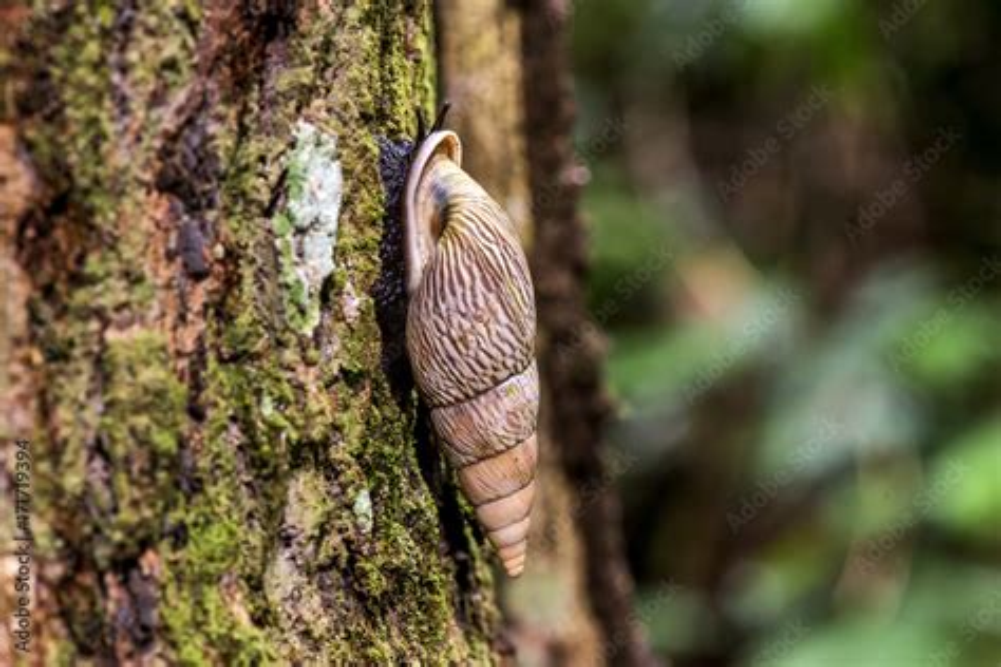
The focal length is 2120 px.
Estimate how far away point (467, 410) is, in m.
0.334
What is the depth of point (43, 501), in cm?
29.2
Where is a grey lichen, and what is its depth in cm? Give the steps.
Pixel: (309, 222)
Opposite edges: (300, 332), (315, 127)
Size in the image = √((315 - 300)² + (332 - 127)²) = 206 px
Real size ≈ 3.1 cm
Depth = focal length × real size / size in the image = 2120 × 3.1 / 206 = 31.9 cm
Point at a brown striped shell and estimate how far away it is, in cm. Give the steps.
Pixel: (471, 338)
Opposite edges: (438, 131), (514, 575)
Size in the image = √((514 - 438)² + (575 - 131)²) = 450 px
Real size ≈ 7.1 cm
Depth = focal length × real size / size in the image = 2120 × 7.1 / 450 = 33.4 cm
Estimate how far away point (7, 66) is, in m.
0.286
